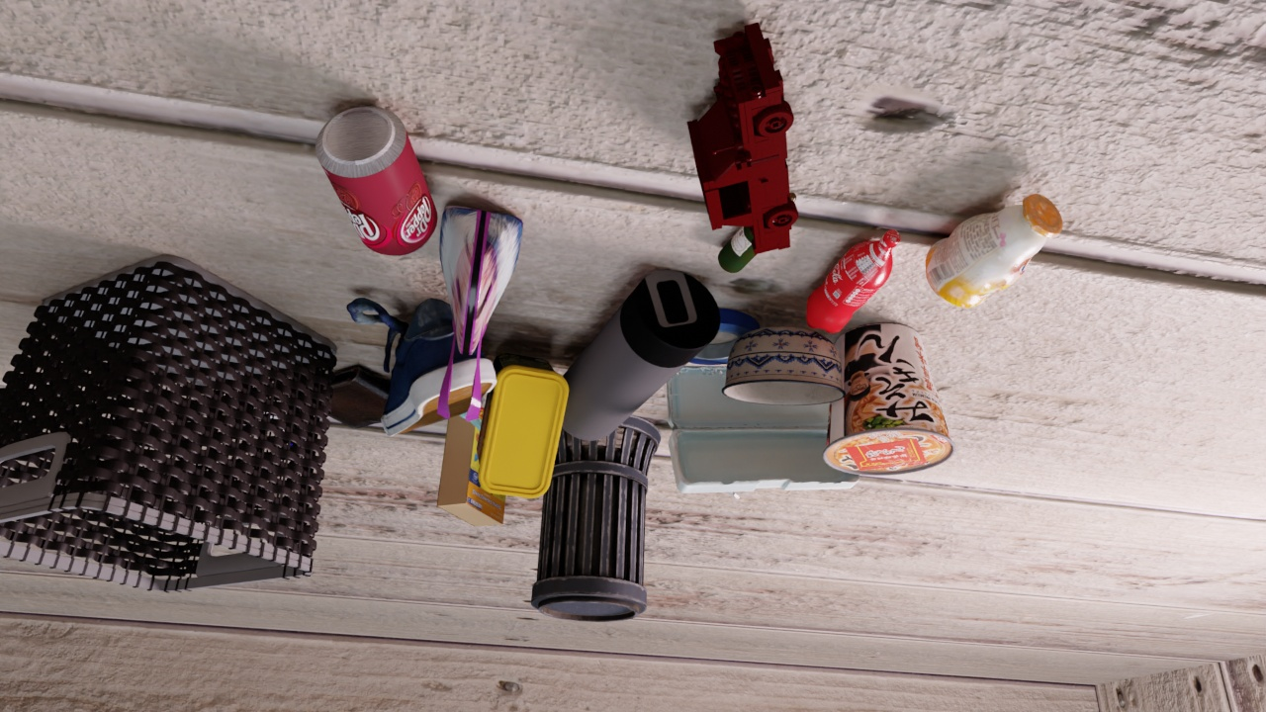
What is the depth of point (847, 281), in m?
0.765
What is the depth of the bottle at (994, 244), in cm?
72.0
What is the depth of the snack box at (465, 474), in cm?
112.1
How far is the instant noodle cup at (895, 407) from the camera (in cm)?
90.2
